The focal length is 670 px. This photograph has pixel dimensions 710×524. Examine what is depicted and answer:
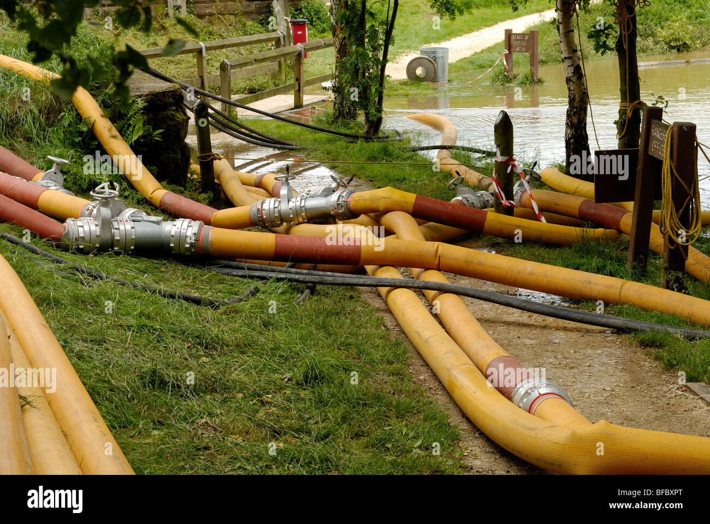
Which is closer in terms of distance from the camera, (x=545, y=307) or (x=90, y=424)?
(x=90, y=424)

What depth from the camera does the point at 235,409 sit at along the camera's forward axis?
3615 mm

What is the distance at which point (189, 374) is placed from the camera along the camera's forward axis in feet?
12.3

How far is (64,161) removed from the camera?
610 centimetres

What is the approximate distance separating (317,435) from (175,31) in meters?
17.3

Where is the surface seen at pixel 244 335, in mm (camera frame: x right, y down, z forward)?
(-716, 479, 4367)

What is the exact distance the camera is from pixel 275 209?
236 inches

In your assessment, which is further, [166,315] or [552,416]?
[166,315]

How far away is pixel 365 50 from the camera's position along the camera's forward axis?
1061cm

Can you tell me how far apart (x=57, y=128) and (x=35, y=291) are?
3316 mm

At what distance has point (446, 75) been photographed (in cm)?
1848

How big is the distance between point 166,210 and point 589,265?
392 cm

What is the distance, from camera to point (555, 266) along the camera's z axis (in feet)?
18.5

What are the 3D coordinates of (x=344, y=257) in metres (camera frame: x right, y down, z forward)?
(-0.08, -0.03, 5.36)

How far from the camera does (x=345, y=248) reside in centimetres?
534

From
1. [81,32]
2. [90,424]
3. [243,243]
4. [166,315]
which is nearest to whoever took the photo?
[90,424]

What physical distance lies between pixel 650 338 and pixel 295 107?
36.0ft

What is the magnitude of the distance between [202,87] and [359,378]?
9.57 meters

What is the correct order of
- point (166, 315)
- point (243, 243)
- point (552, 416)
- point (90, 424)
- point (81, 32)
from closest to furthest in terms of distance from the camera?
point (90, 424)
point (552, 416)
point (166, 315)
point (243, 243)
point (81, 32)

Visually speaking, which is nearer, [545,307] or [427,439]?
[427,439]

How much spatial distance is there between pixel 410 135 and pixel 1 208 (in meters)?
7.49

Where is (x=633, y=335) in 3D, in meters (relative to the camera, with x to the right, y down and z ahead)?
(1.93, 0.51, 4.68)

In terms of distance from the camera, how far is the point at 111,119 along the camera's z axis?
6953mm
